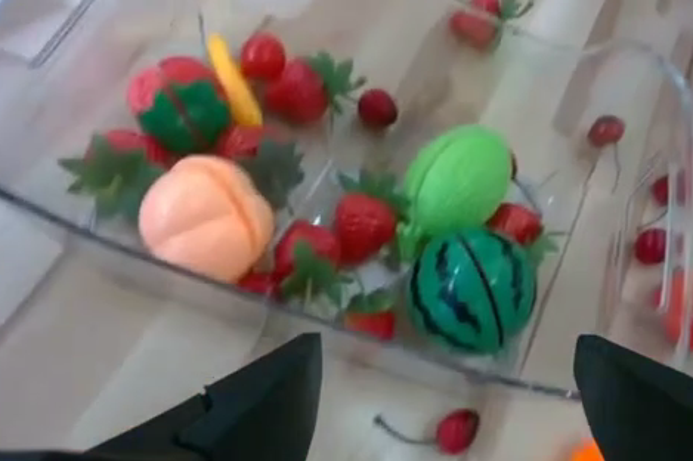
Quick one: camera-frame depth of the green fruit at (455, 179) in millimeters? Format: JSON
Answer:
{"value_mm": 238}
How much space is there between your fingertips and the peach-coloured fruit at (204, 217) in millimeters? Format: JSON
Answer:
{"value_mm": 130}
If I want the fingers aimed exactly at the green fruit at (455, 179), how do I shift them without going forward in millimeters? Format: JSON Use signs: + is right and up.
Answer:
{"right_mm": 13, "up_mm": 17}
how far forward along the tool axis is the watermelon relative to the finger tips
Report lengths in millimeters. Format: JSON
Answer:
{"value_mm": 91}
